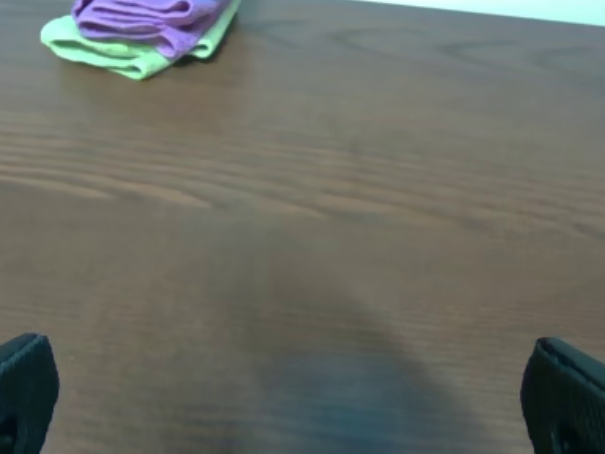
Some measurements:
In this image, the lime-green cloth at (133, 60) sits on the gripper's left.
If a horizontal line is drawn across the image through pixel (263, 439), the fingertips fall above it.
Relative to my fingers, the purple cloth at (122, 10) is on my left.
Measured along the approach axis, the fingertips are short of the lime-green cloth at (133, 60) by 349 millimeters.
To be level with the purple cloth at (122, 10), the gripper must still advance 358 millimeters.
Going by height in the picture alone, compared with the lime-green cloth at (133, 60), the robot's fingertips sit lower.
